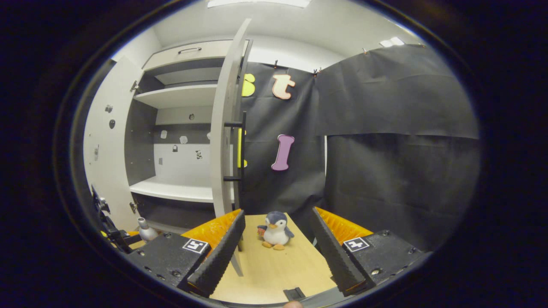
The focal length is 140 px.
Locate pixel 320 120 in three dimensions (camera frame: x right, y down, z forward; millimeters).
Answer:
(343, -317, 954)

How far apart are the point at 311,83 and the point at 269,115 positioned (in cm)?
50.5

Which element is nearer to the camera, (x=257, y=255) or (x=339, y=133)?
(x=257, y=255)

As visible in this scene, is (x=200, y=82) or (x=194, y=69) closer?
(x=194, y=69)

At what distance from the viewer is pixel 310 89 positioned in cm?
96.3

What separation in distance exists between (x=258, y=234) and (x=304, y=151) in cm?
73.0

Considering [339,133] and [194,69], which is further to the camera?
[339,133]

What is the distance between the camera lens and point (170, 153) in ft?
1.74

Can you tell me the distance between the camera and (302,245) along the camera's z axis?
0.61 metres

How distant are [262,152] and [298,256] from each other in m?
0.78

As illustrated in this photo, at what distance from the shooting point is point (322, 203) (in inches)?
42.49

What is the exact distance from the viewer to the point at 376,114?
0.53m

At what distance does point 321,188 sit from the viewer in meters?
1.06

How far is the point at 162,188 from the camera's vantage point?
0.45 meters

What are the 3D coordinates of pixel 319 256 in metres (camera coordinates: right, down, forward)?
(0.233, 0.592, 0.504)

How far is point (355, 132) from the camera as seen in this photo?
672 millimetres

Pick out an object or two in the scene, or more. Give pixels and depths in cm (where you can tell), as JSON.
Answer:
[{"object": "wooden table", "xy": [274, 269]}, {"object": "small plush penguin", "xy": [276, 229], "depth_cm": 58.9}]

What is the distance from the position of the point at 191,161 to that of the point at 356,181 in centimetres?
91.1
